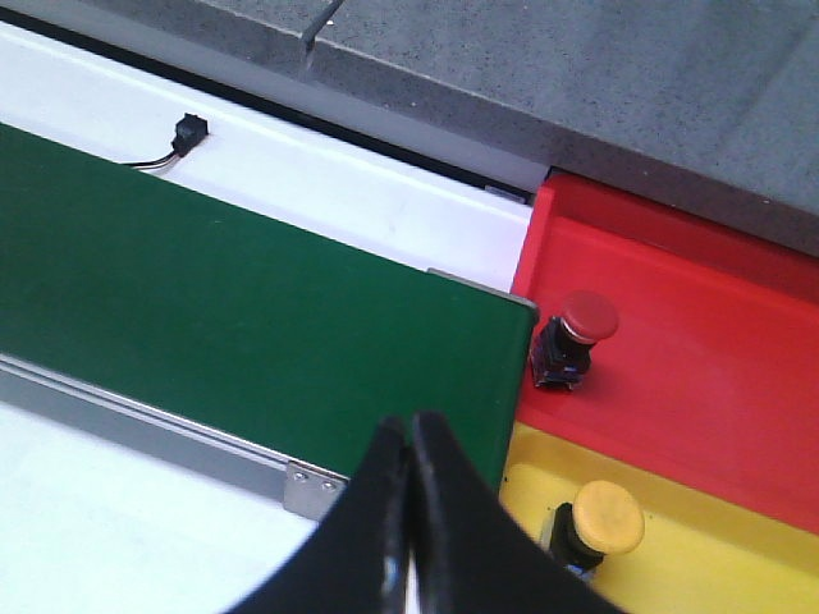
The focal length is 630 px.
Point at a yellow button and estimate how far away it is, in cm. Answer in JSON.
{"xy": [609, 525], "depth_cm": 32.7}
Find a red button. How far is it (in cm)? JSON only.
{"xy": [590, 316], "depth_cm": 40.4}
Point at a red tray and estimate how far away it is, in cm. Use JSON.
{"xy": [700, 393], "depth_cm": 48.1}
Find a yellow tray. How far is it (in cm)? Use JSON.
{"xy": [709, 555], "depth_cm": 40.4}
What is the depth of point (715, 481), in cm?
40.0
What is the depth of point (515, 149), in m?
0.528
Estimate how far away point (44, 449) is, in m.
0.374
